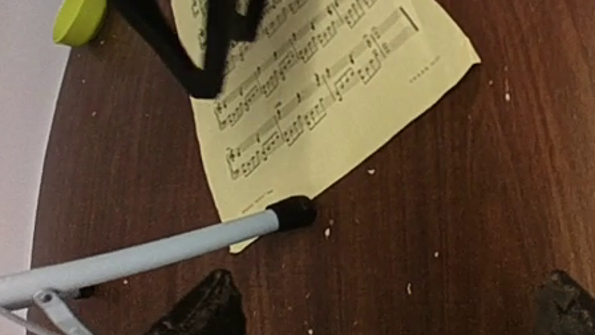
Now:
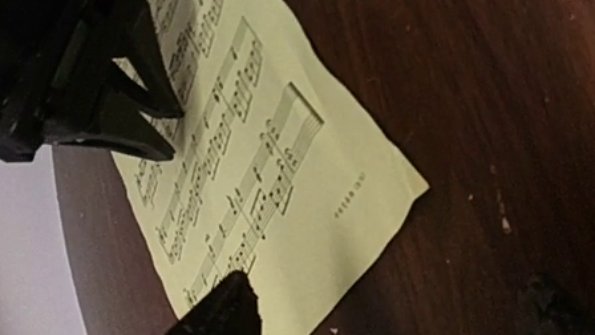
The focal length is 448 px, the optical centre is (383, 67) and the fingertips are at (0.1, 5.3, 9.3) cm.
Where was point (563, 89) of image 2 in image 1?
[548, 37]
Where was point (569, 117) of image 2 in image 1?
[548, 49]
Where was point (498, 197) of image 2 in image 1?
[506, 82]
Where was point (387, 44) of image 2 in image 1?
[460, 6]
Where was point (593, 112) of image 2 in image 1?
[560, 48]
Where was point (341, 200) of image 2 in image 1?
[418, 72]
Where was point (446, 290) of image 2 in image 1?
[464, 134]
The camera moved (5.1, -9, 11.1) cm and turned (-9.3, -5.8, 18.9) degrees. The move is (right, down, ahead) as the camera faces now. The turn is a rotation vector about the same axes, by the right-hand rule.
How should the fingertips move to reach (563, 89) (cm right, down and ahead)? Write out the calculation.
In image 1: (548, 37)
Lens distortion: small
Without the rotation = (548, 37) rotated by (9.3, 5.8, -18.9) degrees = (575, -104)
Disparity in y = -104 - 89 = -193 px
Pixels from centre = -104 - 67 = -171 px
Depth = (focal length * move down - pixels from centre * move ahead) / disparity = (448 * (-9) - (-171) * 11.1) / (-193) = (-4032 - (-1898.1)) / (-193) = -2133.9 / (-193) = 11.1 cm
Right of the camera: about 4.7 cm
Down from the camera: about 0.6 cm
Offset = (right, down, depth) - fingertips = (4.7, 0.6, 11.1) - (0.1, 5.3, 9.3) = (4.6, -4.7, 1.8) cm
Would the fingertips close on that exact spot? no
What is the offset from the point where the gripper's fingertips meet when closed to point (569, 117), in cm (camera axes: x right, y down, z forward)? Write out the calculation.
In image 1: (548, 49)
Lens distortion: large, but it mostly cancels out here
Without the rotation = (548, 49) rotated by (9.3, 5.8, -18.9) degrees = (578, -91)
Disparity in y = -91 - 117 = -208 px
Pixels from centre = -91 - 67 = -158 px
Depth = (focal length * move down - pixels from centre * move ahead) / disparity = (448 * (-9) - (-158) * 11.1) / (-208) = (-4032 - (-1753.8)) / (-208) = -2278.2 / (-208) = 11.0 cm
Right of the camera: about 4.9 cm
Down from the camera: about 1.3 cm
Offset = (right, down, depth) - fingertips = (4.9, 1.3, 11.0) - (0.1, 5.3, 9.3) = (4.8, -4.0, 1.7) cm
Would the fingertips close on that exact spot? no
